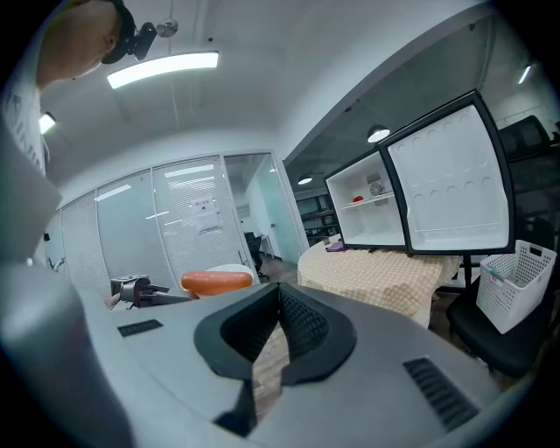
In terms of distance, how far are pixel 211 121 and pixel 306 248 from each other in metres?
2.688

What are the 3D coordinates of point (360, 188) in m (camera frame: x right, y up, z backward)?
(0.478, 0.201, -0.722)

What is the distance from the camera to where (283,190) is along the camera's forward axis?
217.2 cm

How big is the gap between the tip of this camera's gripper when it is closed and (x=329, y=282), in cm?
43.8

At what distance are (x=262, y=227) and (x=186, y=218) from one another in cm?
225.1

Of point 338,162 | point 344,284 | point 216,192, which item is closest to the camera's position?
point 344,284

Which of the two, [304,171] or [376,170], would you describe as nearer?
[376,170]

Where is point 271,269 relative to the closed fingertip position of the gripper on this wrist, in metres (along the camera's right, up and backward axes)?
(-0.199, -0.980, -2.619)

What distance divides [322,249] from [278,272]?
1808 mm

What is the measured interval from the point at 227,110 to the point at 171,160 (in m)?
1.332

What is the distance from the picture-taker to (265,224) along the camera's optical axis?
3320 millimetres

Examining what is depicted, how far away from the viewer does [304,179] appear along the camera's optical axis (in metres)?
3.996

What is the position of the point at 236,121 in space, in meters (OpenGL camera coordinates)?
(-0.779, 1.758, -1.920)

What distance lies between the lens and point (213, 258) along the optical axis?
159.9 centimetres

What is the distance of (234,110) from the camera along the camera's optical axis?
1.910 metres

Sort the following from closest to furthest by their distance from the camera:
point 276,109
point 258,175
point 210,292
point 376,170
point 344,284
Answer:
point 210,292, point 344,284, point 376,170, point 276,109, point 258,175

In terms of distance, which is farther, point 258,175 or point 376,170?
point 258,175

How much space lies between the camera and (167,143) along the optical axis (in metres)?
1.437

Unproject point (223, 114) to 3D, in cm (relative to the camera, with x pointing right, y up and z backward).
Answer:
(-100.8, 187.9, -182.3)

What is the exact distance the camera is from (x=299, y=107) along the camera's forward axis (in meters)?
1.533

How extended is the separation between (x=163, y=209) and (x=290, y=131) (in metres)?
2.168

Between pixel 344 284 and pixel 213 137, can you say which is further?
pixel 213 137

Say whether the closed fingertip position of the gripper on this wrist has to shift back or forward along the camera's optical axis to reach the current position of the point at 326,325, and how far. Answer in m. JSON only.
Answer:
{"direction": "back", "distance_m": 0.051}

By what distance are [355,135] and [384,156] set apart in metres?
3.291

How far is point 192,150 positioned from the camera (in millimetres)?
1607

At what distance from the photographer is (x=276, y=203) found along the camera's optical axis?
250.9cm

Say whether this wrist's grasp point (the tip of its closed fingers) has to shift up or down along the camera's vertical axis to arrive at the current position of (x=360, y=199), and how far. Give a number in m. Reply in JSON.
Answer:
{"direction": "up", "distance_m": 0.169}
